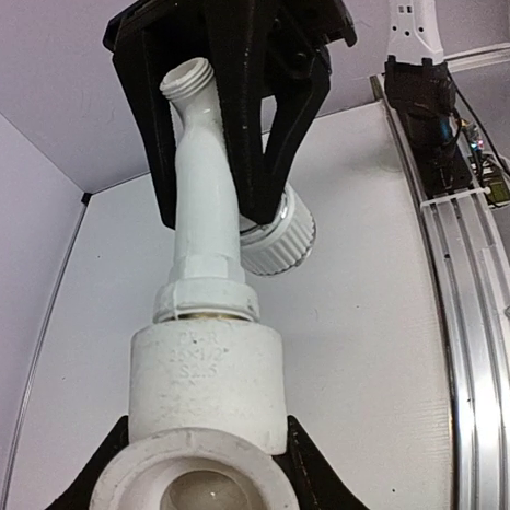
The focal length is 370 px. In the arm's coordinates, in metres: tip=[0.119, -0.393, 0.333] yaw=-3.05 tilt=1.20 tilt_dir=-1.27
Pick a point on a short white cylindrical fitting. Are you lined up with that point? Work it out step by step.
Short white cylindrical fitting: at (203, 372)
Where the gripper would land if it went straight down: (212, 429)
Offset right in the picture ≈ 0.015 m (as if seen from straight overhead; perspective puts the point's pixel left of the landing spot)
Offset up in the picture ≈ 0.005 m
Picture right, in the arm's axes = (cos(yaw), sin(yaw)) = (cos(-3.05), sin(-3.05)) = (-0.996, -0.091)
Picture up, in the arm's axes = (-sin(yaw), cos(yaw)) = (0.091, -0.996)
Move = offset right × picture right + offset up × picture up = 0.015 × (-0.996, -0.091) + 0.005 × (0.091, -0.996) = (-0.014, -0.006) m
Goal = tip + move = (0.119, -0.393) + (-0.014, -0.006) = (0.105, -0.399) m
Length of the move = √((-0.014)² + (-0.006)²) = 0.015 m
Lined up (within 0.02 m)? 0.015 < 0.02, so yes
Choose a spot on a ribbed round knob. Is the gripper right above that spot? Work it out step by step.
Ribbed round knob: at (276, 247)
Where the gripper would land if it went straight down: (212, 429)
Offset right in the picture ≈ 0.021 m
Offset up in the picture ≈ 0.063 m
Picture right, in the arm's axes = (cos(yaw), sin(yaw)) = (cos(-3.05), sin(-3.05)) = (-0.996, -0.091)
Picture up, in the arm's axes = (-sin(yaw), cos(yaw)) = (0.091, -0.996)
Move = offset right × picture right + offset up × picture up = 0.021 × (-0.996, -0.091) + 0.063 × (0.091, -0.996) = (-0.015, -0.065) m
Goal = tip + move = (0.119, -0.393) + (-0.015, -0.065) = (0.104, -0.458) m
Length of the move = √((-0.015)² + (-0.065)²) = 0.067 m
Lined up (within 0.02 m)? 0.067 ≥ 0.02, so no
